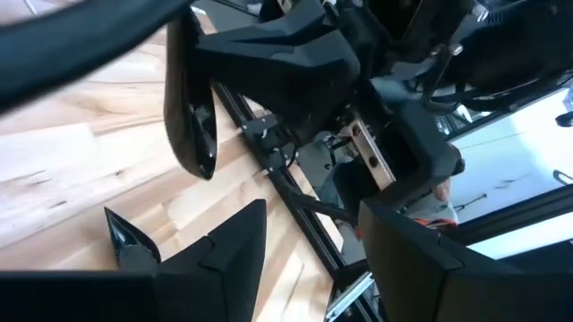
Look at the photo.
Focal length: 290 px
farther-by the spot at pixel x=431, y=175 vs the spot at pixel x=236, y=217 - 48 millimeters
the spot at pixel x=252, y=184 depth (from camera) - 604 millimeters
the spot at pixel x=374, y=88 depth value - 154 millimeters
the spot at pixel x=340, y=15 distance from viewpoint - 170 millimeters
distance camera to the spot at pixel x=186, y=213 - 425 millimeters
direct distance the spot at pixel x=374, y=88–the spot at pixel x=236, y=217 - 106 millimeters
